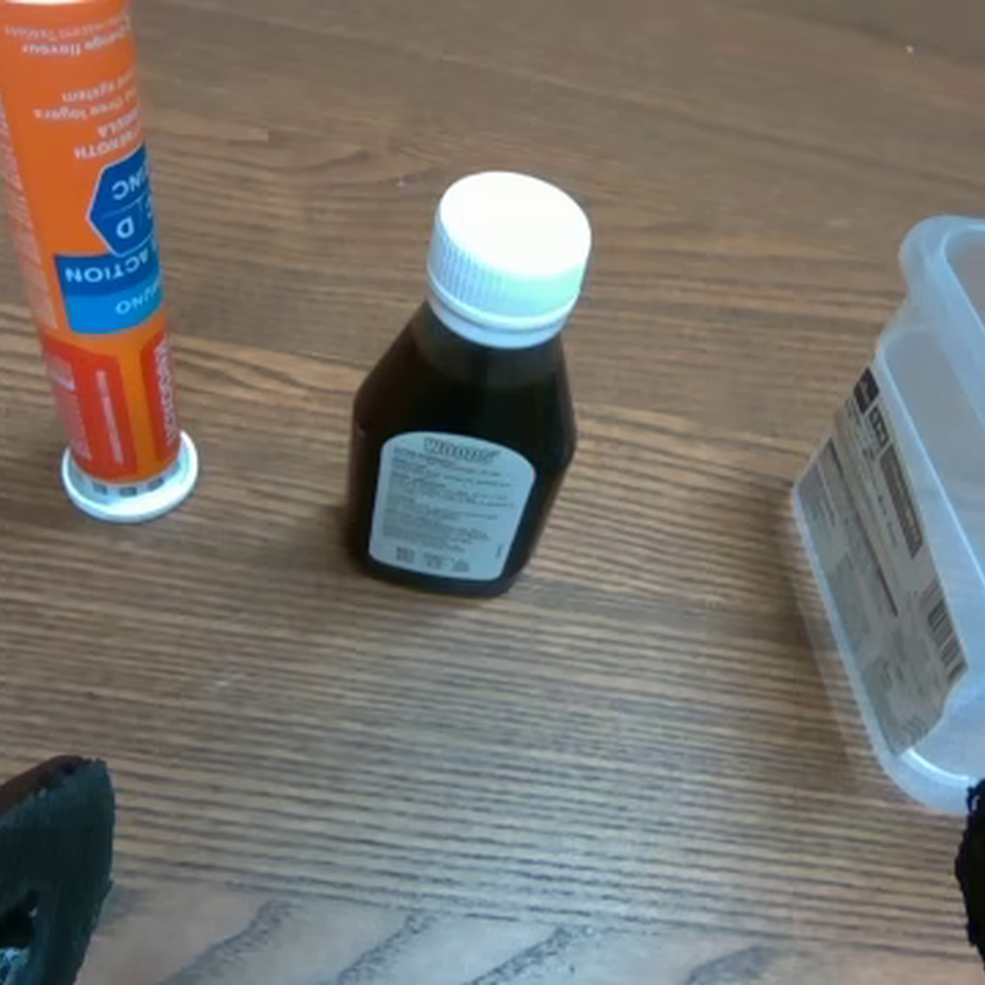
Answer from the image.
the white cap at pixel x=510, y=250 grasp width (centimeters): 2.7
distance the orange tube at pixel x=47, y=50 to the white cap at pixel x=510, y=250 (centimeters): 8.0
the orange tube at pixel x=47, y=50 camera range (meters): 0.139
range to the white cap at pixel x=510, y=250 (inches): 6.3
